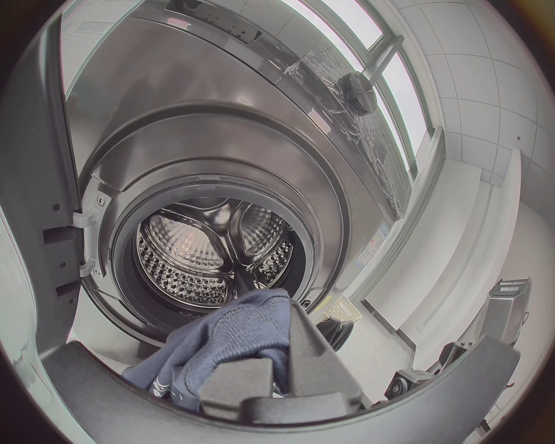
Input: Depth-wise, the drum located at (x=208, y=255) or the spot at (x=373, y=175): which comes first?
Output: The spot at (x=373, y=175).
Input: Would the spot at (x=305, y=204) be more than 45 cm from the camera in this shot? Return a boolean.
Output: False
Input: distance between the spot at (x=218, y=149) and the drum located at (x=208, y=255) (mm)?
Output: 442 mm.
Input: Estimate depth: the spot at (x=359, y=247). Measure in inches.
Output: 10.8 in.
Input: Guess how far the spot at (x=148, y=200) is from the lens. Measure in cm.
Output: 12.1 cm.
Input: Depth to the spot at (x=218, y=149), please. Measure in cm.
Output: 13.4 cm.
